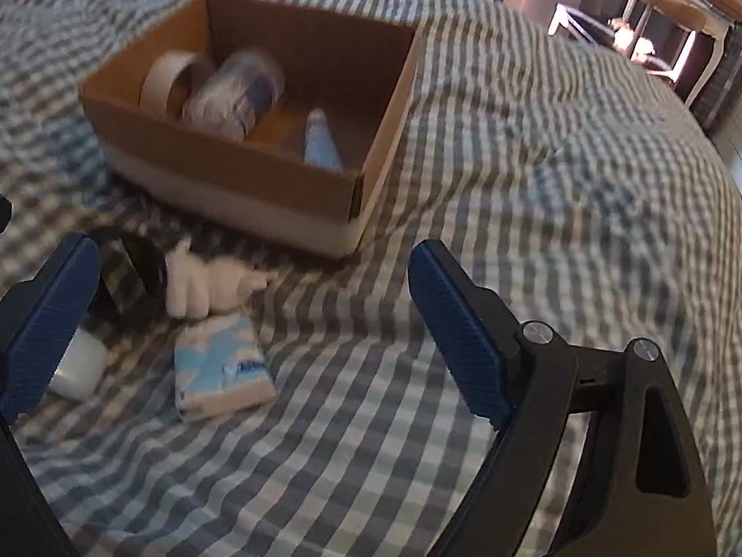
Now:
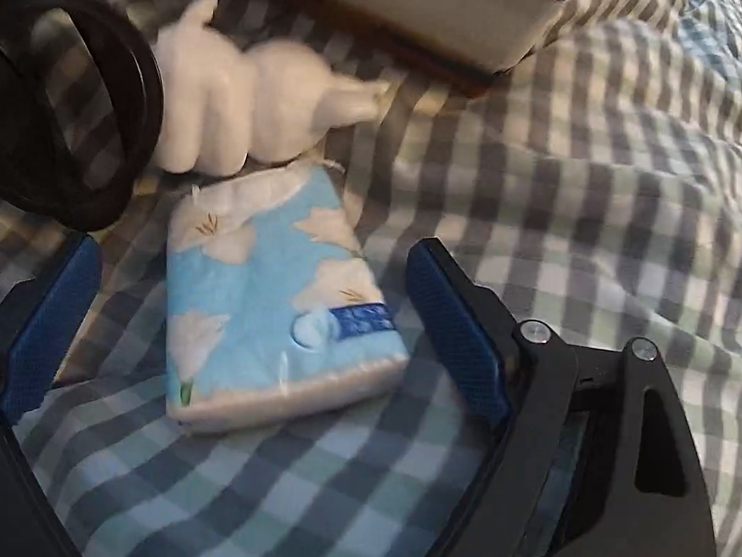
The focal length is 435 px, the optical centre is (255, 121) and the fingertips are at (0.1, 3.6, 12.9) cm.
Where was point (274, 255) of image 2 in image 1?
[218, 348]
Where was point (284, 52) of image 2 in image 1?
[223, 262]
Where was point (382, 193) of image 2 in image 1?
[282, 323]
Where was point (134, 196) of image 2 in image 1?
[157, 332]
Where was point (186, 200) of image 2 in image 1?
[182, 333]
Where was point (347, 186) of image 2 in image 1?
[264, 321]
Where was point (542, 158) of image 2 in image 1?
[357, 297]
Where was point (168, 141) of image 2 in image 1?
[172, 304]
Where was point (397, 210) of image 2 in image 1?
[291, 331]
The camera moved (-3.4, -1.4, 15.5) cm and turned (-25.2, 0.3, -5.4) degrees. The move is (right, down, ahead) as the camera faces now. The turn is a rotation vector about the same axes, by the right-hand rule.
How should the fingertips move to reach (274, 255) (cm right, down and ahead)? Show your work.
Same point in image 1: (218, 348)
Lens distortion: too large to triangulate
Estimated depth: about 10.3 cm
Right of the camera = (x - centre x) * depth / focal length = (274 - 255) * 10.3 / 435 = 0.4 cm
Down from the camera = (y - centre y) * depth / focal length = (255 - 121) * 10.3 / 435 = 3.2 cm
From the fingertips = (right, down, depth) - fingertips = (0.4, 3.2, 10.3) - (0.1, 3.6, 12.9) = (0.3, -0.4, -2.6) cm
Between the fingers? maybe
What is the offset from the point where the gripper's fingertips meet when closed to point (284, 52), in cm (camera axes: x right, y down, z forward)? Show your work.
Same point in image 1: (223, 262)
Lens distortion: small
Corrected for the turn = (223, 262) rotated by (25.2, -0.3, 5.4) degrees = (218, 62)
Disparity in x = 218 - 284 = -66 px
Pixels from centre = 218 - 255 = -37 px
Depth = (focal length * move right - pixels from centre * move ahead) / disparity = (435 * (-3.4) - (-37) * 15.5) / (-66) = (-1479 - (-573.5)) / (-66) = -905.5 / (-66) = 13.7 cm
Right of the camera = (x - centre x) * depth / focal length = (284 - 255) * 13.7 / 435 = 0.9 cm
Down from the camera = (y - centre y) * depth / focal length = (52 - 121) * 13.7 / 435 = -2.2 cm
From the fingertips = (right, down, depth) - fingertips = (0.9, -2.2, 13.7) - (0.1, 3.6, 12.9) = (0.8, -5.8, 0.8) cm
Between the fingers? no
